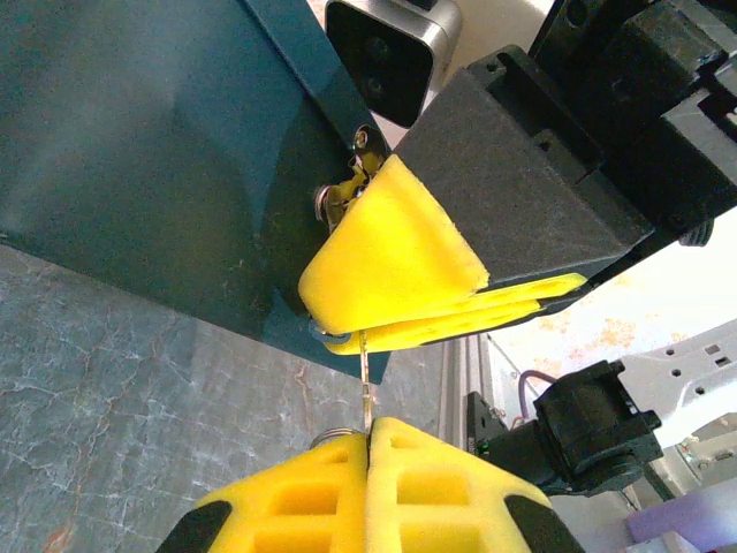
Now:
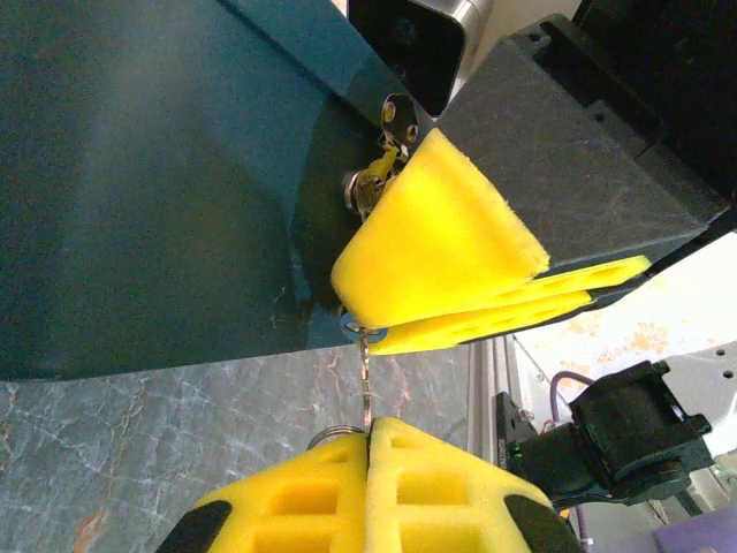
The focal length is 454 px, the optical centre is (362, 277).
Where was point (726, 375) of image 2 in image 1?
[674, 373]
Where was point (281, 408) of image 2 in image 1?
[247, 419]
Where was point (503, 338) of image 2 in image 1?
[473, 338]
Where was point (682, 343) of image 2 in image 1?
[647, 338]
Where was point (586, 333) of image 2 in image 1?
[557, 330]
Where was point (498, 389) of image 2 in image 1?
[469, 389]
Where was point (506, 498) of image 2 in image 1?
on the gripper
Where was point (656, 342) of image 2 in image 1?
[623, 337]
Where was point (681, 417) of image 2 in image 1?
[634, 413]
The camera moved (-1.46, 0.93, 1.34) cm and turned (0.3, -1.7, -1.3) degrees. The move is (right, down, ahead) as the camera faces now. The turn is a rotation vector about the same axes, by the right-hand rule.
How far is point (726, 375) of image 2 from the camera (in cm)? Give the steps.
Match in image 1: (674, 373)
Lens distortion: small
Corrected for the turn = (674, 373) rotated by (-0.3, 1.7, 1.3) degrees = (692, 385)
Shift in x = 692 − 726 = -34 px
Pixels from centre = 692 − 362 = 330 px
Depth = (focal length × move right − pixels from centre × move ahead) / shift = (454 × (-1.46) − 330 × 1.34) / (-34) = (-662.84 − 442.2) / (-34) = -1105.04 / (-34) = 32.5 cm
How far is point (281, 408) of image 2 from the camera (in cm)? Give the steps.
Match in image 1: (247, 419)
Lens distortion: small
Corrected for the turn = (247, 419) rotated by (-0.3, 1.7, 1.3) degrees = (258, 418)
Shift in x = 258 − 281 = -23 px
Pixels from centre = 258 − 362 = -104 px
Depth = (focal length × move right − pixels from centre × move ahead) / shift = (454 × (-1.46) − (-104) × 1.34) / (-23) = (-662.84 − (-139.36)) / (-23) = -523.48 / (-23) = 22.8 cm
